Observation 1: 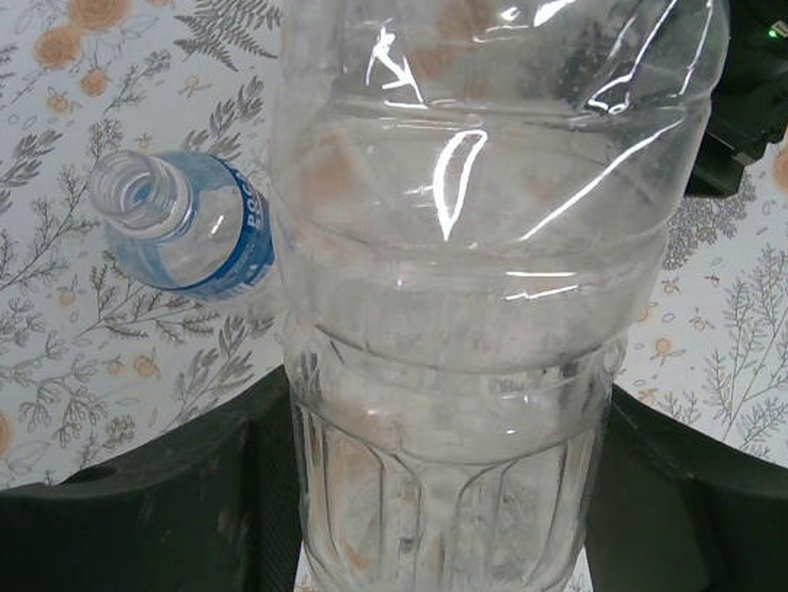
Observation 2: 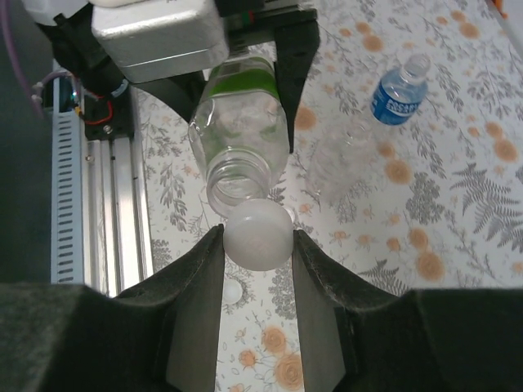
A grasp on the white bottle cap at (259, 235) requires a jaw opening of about three centimetres.
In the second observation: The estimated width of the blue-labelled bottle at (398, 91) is six centimetres.
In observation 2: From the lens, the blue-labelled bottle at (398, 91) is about forty centimetres away.
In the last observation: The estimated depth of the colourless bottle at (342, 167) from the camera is thirty-eight centimetres.
